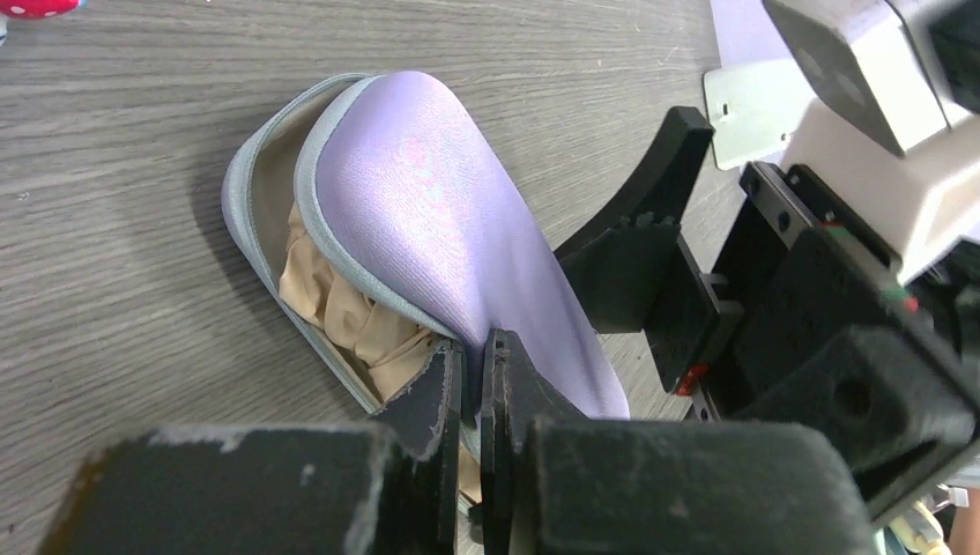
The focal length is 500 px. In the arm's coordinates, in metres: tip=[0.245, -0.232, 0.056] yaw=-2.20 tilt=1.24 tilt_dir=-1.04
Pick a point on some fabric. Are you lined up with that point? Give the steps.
Fabric: pixel (423, 208)
Spot straight below the gripper: (374, 345)
Error right in the image: about -0.032 m (measured parallel to the ground, though from here the point appears right of the landing spot)
Error up in the image: about 0.031 m
Image right, in the arm's axes = (cos(yaw), sin(yaw)) = (cos(-2.20), sin(-2.20)) = (-0.589, -0.808)
Image up, in the arm's axes = (-sin(yaw), cos(yaw)) = (0.808, -0.589)
Move = error right * image right + error up * image up = -0.032 * (-0.589, -0.808) + 0.031 * (0.808, -0.589) = (0.044, 0.008) m
Goal = tip + move = (0.245, -0.232) + (0.044, 0.008) = (0.289, -0.224) m
Distance to move = sqrt(0.044^2 + 0.008^2) = 0.045 m
Lined up (within 0.02 m)? 0.045 >= 0.02, so no
